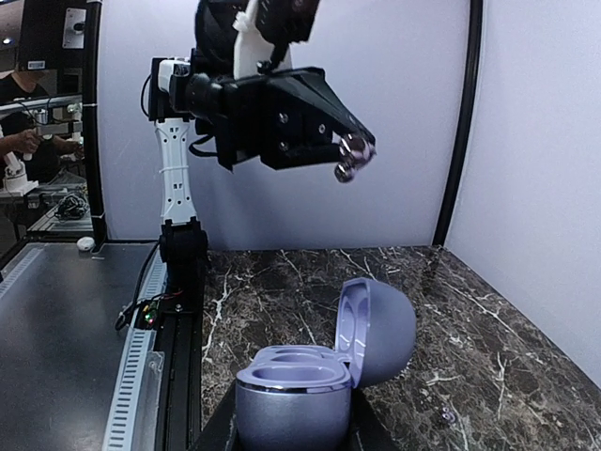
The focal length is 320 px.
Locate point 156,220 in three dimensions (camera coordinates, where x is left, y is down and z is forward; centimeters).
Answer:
(35.5, -1.5, 79.1)

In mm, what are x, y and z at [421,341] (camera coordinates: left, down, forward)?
(-237, 212, 534)

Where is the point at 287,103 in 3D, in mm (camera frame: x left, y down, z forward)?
(3, -78, 196)

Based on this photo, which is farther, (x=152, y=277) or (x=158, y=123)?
(x=152, y=277)

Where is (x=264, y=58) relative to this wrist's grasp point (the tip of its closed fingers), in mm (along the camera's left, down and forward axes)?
(20, -171, 114)

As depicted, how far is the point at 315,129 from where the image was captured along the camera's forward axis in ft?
0.655

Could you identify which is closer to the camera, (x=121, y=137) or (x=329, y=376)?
(x=329, y=376)

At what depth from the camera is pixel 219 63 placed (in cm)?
25.5

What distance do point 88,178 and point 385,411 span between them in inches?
31.41

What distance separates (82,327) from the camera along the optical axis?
469mm

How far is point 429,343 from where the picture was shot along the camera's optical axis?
530mm

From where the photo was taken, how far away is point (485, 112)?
770 millimetres

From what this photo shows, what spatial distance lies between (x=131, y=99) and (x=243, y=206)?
0.393 metres

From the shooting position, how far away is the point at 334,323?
57.5 centimetres

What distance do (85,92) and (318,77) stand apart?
669 mm

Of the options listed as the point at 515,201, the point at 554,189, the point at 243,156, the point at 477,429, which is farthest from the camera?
the point at 515,201

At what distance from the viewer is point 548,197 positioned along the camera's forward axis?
0.577 metres

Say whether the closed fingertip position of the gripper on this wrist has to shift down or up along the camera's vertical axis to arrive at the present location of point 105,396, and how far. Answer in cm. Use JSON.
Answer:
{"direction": "down", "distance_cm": 18.7}

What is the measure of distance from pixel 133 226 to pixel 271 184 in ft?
1.262

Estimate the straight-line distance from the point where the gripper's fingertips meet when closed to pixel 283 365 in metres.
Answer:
0.028

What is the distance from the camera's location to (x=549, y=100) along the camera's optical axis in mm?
544

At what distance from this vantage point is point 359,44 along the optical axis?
0.714 meters

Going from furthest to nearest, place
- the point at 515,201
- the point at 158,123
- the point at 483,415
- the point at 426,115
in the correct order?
1. the point at 426,115
2. the point at 515,201
3. the point at 158,123
4. the point at 483,415

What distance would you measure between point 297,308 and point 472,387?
0.356 meters

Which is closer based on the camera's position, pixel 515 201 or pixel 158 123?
pixel 158 123

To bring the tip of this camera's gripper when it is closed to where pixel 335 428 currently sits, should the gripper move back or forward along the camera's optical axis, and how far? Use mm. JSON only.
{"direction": "back", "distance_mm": 32}

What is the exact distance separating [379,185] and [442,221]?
0.912ft
